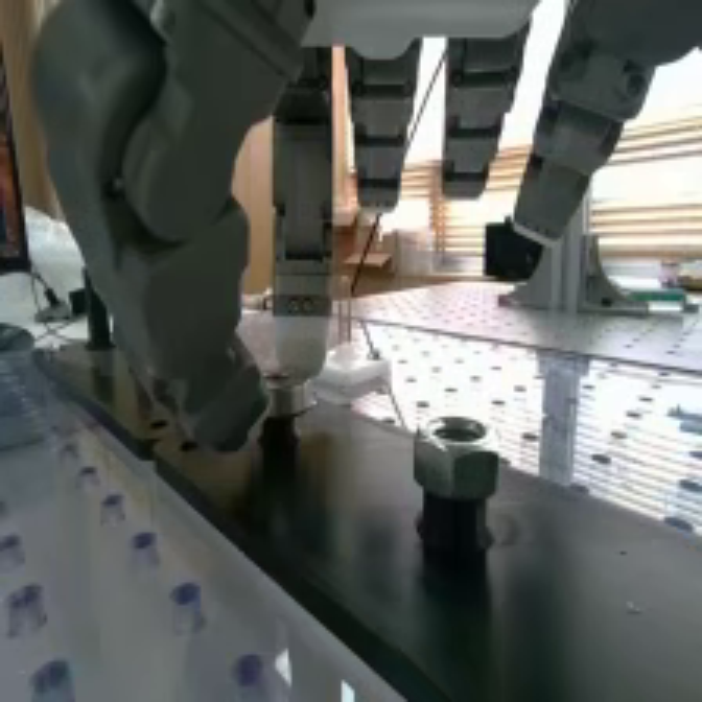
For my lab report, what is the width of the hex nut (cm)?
1.8

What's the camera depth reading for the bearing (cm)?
13.9

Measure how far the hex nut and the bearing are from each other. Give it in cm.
6.5

